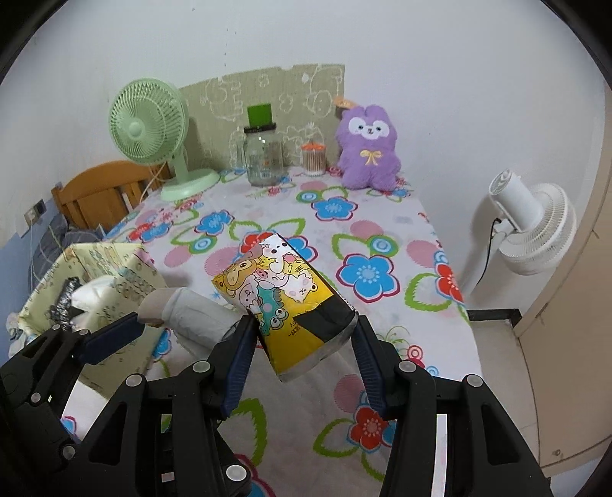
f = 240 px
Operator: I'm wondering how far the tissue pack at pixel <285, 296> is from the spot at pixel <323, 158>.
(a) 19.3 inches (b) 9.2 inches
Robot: a
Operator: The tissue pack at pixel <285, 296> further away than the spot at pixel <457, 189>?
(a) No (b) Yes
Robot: a
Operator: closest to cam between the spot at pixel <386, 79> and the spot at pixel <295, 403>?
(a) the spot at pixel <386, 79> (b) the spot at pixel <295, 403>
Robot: b
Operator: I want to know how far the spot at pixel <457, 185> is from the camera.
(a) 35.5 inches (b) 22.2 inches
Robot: b
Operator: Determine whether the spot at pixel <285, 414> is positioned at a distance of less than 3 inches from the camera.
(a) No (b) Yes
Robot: a
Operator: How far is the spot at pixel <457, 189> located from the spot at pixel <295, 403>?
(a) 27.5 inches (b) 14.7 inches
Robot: a
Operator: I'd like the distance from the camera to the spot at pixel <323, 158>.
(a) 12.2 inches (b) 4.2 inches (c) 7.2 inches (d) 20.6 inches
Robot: d
